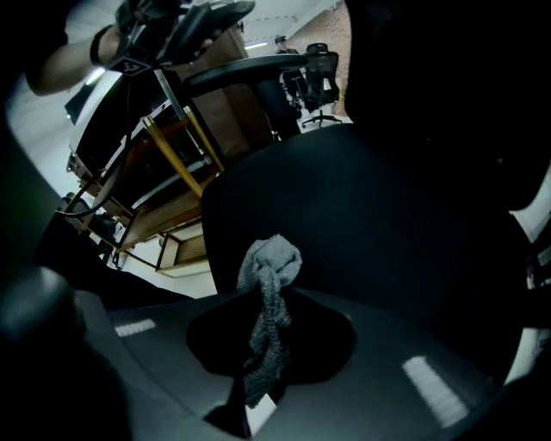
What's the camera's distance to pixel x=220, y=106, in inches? 15.5 inches
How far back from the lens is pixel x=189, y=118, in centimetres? 32.5 centimetres
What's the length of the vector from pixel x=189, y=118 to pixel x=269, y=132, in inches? 13.1 inches
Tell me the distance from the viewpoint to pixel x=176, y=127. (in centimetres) 28.5 centimetres
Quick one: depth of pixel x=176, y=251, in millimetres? 863 millimetres
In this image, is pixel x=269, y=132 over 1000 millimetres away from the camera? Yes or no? No
